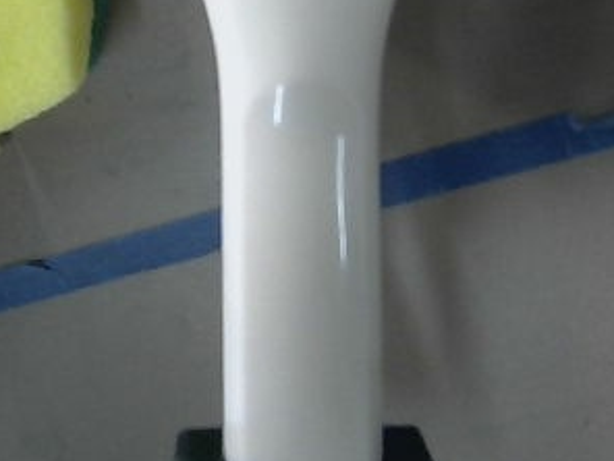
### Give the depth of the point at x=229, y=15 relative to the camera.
13.9 centimeters

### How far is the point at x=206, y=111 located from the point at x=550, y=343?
8.7 centimeters

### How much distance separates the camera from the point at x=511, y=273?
20.4 centimeters

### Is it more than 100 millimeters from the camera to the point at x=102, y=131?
yep

